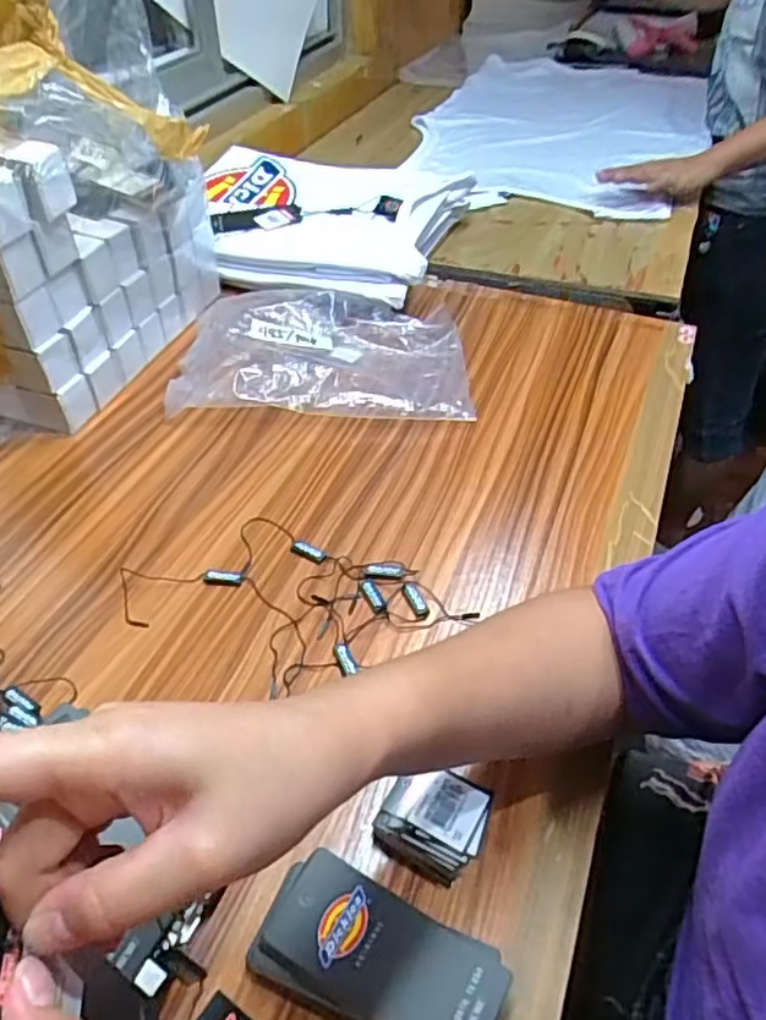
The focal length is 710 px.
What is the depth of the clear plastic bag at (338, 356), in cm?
70.3
